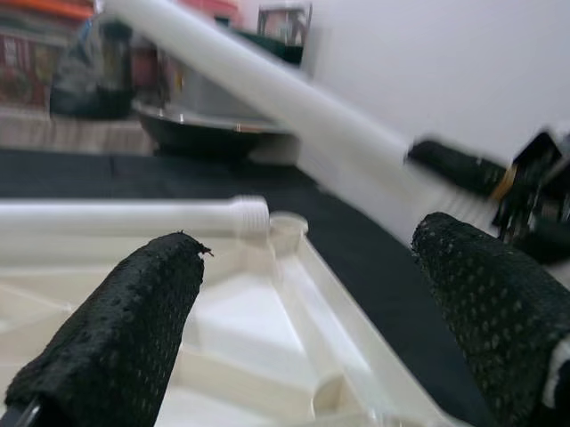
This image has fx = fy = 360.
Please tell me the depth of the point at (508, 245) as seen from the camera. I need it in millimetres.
79 millimetres

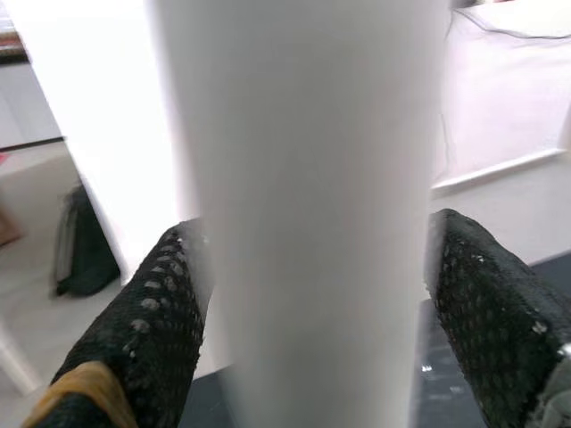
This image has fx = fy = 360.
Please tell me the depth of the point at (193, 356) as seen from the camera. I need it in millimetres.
75 millimetres

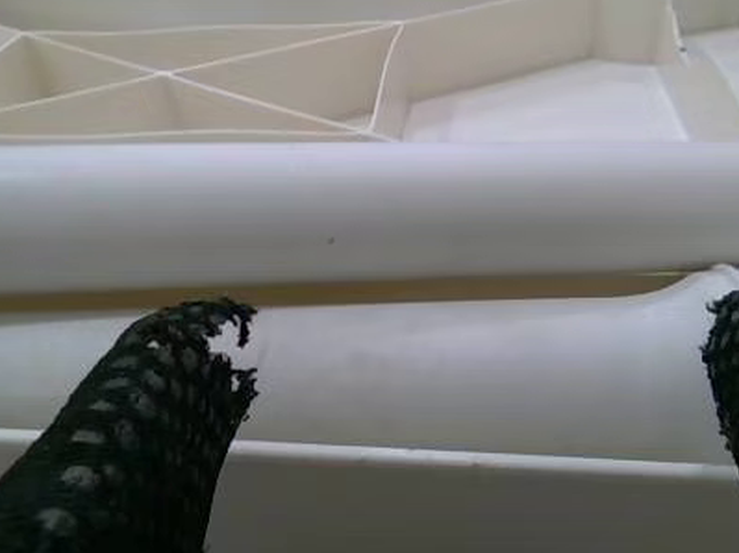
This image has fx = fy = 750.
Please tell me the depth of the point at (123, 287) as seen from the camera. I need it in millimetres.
142 millimetres

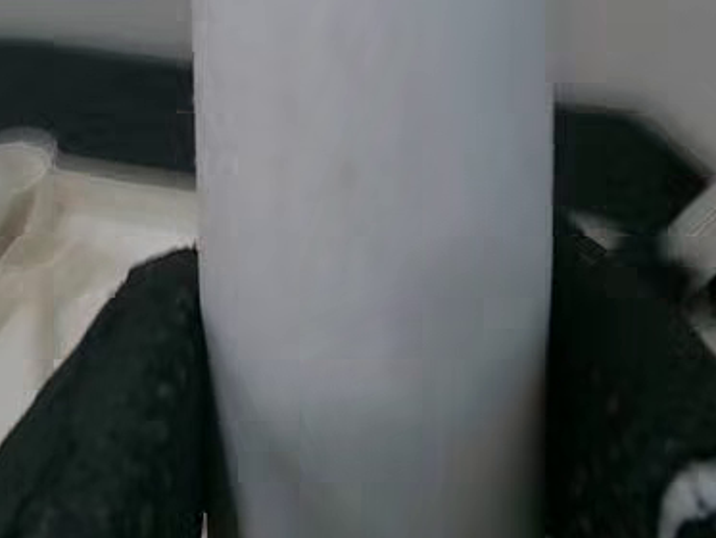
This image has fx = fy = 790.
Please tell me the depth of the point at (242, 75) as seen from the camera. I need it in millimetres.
68 millimetres

